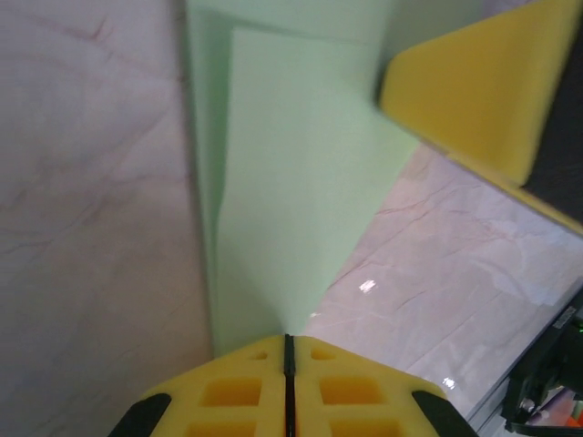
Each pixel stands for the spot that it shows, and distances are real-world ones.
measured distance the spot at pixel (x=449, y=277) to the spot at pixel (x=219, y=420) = 13.0 centimetres.
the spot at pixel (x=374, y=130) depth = 9.8 centimetres.
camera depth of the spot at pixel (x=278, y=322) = 9.6 centimetres.
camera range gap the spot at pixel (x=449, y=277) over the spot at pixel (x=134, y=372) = 8.4 centimetres.
